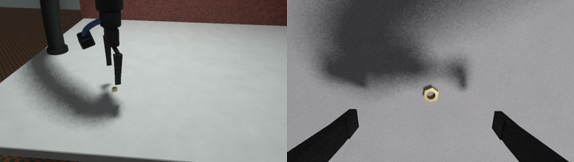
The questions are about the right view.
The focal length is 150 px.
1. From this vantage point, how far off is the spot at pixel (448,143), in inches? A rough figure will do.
Approximately 8 inches.
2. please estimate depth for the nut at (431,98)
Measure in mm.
Approximately 175 millimeters.
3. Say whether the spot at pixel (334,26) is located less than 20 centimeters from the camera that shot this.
Yes.
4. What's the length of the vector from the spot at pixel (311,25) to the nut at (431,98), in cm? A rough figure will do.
Approximately 15 centimeters.
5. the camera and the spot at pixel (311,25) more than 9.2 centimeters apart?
Yes.
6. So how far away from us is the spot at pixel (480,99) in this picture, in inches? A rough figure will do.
Approximately 7 inches.
